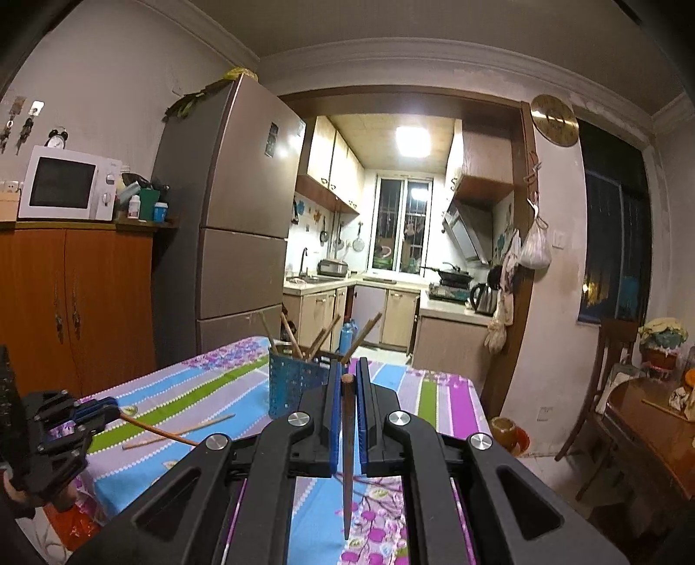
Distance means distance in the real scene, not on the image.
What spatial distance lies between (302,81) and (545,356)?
2.28 meters

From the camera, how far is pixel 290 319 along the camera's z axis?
73.75 inches

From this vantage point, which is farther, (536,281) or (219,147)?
(536,281)

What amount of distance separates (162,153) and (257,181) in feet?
2.04

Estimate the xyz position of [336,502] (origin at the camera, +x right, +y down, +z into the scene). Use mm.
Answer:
(-13, 274, 279)

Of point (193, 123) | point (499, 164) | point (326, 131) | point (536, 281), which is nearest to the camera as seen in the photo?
point (193, 123)

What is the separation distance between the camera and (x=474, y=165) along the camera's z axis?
1420mm

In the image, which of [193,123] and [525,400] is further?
[525,400]

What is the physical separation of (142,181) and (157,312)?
1.959ft

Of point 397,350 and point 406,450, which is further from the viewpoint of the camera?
point 397,350

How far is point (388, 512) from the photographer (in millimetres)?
263

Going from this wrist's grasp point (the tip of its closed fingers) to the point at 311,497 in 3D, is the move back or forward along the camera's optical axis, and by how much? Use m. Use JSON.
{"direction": "forward", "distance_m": 0.154}

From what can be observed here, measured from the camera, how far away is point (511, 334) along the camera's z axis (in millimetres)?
1250

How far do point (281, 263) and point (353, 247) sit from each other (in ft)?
7.65

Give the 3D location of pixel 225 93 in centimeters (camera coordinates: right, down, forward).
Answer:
(-51.5, -86.8, 81.3)

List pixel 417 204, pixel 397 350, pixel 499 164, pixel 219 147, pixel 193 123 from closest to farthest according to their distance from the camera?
1. pixel 219 147
2. pixel 193 123
3. pixel 499 164
4. pixel 397 350
5. pixel 417 204

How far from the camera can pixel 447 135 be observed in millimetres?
2087

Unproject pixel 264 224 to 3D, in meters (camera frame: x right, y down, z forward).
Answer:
(-0.378, -0.332, 1.171)

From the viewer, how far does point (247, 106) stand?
864 millimetres

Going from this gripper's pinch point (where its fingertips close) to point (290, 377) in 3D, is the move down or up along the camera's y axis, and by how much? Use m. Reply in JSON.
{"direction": "down", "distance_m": 0.104}

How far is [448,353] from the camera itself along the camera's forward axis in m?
1.57

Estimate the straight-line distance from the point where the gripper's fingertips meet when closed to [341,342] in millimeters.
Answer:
2772

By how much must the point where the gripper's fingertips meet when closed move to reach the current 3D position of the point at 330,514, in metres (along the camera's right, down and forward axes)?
(-0.021, 0.240, 0.127)

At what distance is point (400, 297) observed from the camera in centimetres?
304.0

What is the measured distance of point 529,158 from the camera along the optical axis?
1065 millimetres

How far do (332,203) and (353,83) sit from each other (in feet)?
5.66

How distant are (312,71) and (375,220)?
2.40m
